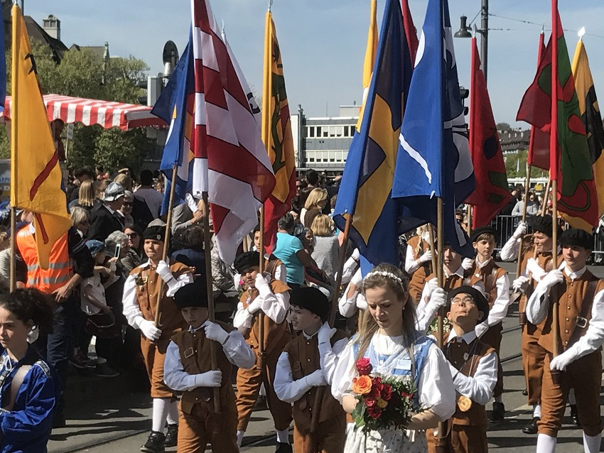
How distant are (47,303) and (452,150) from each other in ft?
10.3

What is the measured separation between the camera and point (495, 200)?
30.9 ft

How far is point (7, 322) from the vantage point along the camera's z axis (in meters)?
5.53

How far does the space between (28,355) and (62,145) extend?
924cm

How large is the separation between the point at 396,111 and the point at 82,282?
14.4 ft

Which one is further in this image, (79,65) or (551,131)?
(79,65)

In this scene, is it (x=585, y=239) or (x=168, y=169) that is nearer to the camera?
(x=585, y=239)

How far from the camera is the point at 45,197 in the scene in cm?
803

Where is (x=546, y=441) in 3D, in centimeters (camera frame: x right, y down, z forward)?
(176, 155, 729)

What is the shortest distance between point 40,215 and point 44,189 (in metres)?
0.31

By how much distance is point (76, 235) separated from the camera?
10092 millimetres

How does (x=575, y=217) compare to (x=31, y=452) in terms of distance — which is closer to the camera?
(x=31, y=452)

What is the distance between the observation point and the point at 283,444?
8611mm

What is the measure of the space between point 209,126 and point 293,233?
14.5ft

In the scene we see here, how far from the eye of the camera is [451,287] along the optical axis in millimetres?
9559

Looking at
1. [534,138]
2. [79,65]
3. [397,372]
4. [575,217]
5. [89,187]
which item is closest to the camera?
[397,372]

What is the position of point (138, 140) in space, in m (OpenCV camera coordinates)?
(-7.96, -4.20, 50.10)

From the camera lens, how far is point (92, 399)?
11049 mm

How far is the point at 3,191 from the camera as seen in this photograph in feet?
38.2

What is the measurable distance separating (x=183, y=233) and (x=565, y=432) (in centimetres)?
417

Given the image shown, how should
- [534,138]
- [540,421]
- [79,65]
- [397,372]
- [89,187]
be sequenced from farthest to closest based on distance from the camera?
[79,65] > [89,187] > [534,138] > [540,421] > [397,372]

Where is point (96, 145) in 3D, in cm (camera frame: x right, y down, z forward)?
(-972, -381, 4873)

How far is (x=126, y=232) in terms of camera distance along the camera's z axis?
12.0 m
